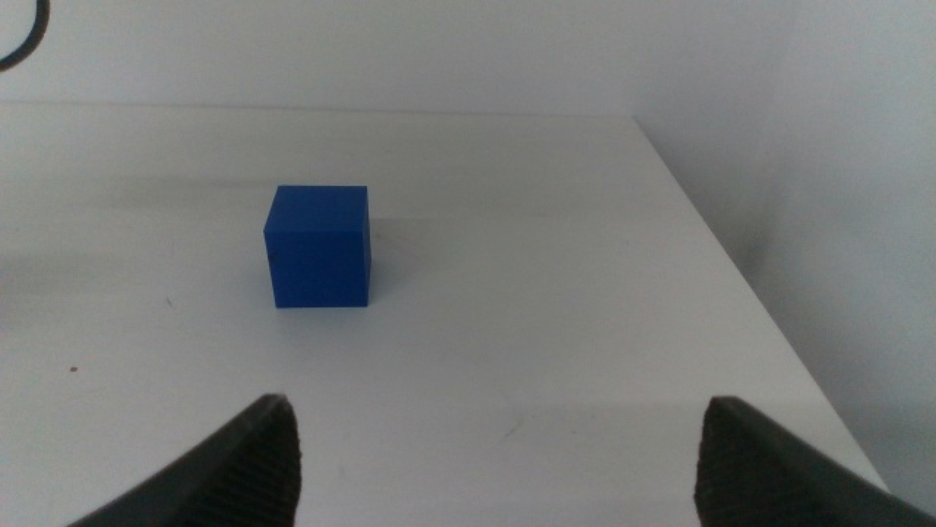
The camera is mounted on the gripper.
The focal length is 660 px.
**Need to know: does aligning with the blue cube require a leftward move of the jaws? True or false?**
True.

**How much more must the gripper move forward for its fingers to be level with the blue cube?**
Around 23.6 centimetres.

